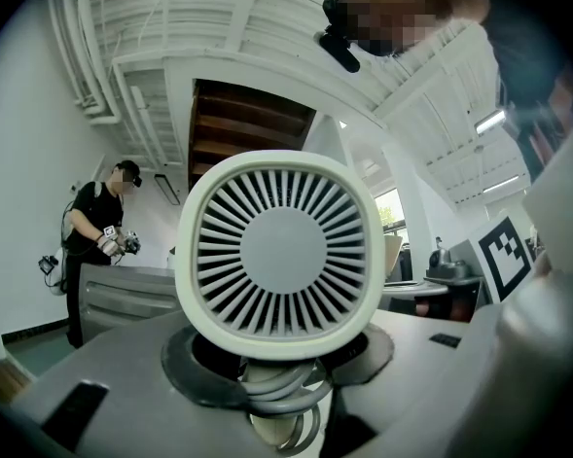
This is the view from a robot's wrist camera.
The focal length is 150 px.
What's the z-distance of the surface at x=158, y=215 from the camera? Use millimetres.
2598 millimetres
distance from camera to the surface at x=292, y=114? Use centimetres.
133.1 centimetres
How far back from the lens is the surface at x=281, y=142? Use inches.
58.3 inches
